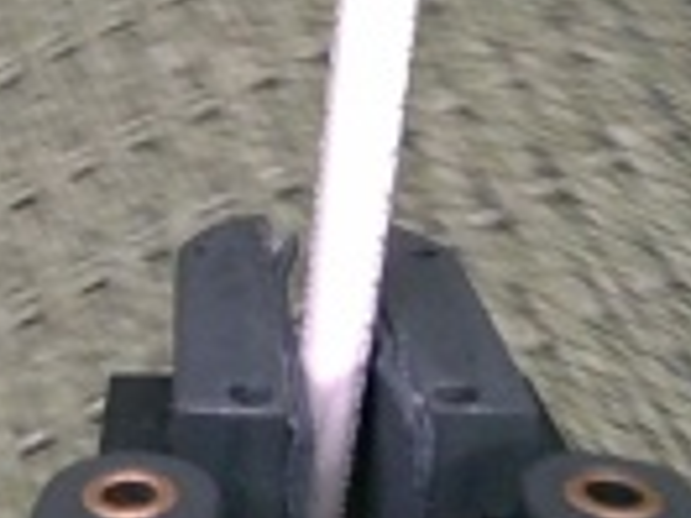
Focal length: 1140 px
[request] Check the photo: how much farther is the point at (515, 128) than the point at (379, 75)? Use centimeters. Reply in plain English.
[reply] Roughly 13.7 cm.
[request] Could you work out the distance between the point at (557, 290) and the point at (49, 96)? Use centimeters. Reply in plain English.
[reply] It comes to 10.5 cm.
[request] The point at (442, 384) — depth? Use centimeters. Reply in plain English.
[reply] Looks like 8.3 cm.
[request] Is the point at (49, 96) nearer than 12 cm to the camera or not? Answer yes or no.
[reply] No
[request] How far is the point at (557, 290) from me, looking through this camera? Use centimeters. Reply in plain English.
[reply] About 20.8 cm.
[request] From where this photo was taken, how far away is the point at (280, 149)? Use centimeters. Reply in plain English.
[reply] The depth is 21.9 cm.
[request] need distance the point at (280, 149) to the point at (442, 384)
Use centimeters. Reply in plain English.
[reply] Estimated: 14.0 cm.
